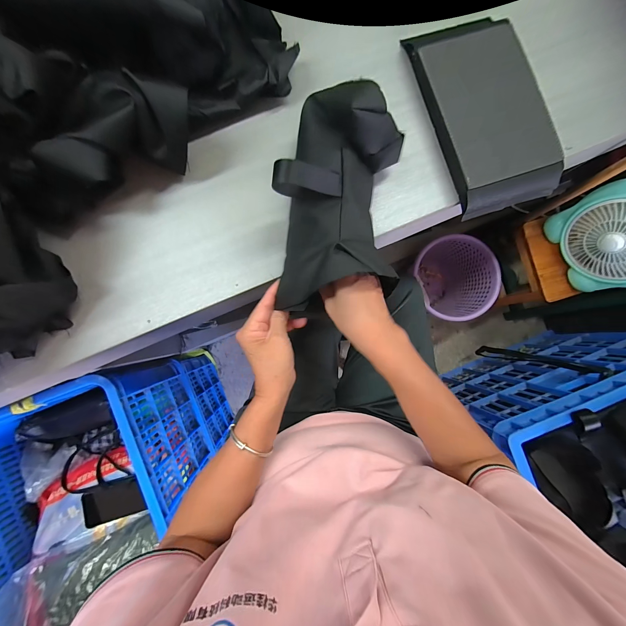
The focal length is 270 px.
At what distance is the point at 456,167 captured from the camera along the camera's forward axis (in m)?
0.40

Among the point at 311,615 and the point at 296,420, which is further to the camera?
the point at 296,420

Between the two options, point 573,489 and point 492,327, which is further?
point 492,327

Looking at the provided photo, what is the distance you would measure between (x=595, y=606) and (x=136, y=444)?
1.973 feet

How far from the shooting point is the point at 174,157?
13.62 inches

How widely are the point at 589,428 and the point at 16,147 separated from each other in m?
0.94

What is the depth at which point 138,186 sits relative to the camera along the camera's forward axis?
0.39 meters

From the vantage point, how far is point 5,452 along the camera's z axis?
2.068 feet

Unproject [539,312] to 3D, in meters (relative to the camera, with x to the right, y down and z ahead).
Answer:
(0.852, -0.002, 1.040)

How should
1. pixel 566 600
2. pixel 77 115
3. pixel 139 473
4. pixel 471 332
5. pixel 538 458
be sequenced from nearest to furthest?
pixel 566 600 < pixel 77 115 < pixel 139 473 < pixel 538 458 < pixel 471 332

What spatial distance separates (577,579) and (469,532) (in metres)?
0.06

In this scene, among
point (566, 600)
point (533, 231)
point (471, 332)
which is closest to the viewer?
point (566, 600)

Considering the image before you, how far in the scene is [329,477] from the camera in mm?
327

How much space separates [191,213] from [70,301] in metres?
0.20

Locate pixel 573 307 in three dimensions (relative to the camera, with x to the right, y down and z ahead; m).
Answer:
(0.870, -0.018, 0.924)

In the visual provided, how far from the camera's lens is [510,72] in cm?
39.6

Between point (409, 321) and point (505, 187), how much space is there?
0.25 metres

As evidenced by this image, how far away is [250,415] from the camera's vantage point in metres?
0.34

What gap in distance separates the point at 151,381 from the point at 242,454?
0.45m

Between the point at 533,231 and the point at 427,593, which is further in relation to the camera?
the point at 533,231

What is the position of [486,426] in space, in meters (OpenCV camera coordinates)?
(0.387, 0.253, 0.618)

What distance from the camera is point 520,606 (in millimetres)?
169

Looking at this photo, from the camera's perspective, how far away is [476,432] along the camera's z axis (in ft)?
1.08
